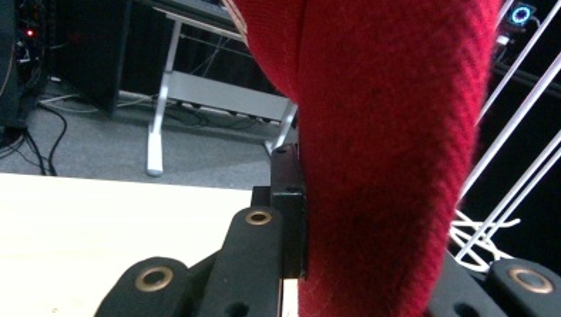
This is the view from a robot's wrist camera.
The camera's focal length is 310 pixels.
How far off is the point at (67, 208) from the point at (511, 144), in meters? It comes to 1.432 meters.
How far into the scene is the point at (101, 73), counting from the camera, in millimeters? The point at (101, 73) sits about 1420 millimeters away.
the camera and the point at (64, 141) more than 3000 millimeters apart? no
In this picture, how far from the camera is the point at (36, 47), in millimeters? About 1364 millimeters.
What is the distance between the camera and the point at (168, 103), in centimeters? Depth: 201.4 centimeters.
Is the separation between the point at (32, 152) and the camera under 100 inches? yes
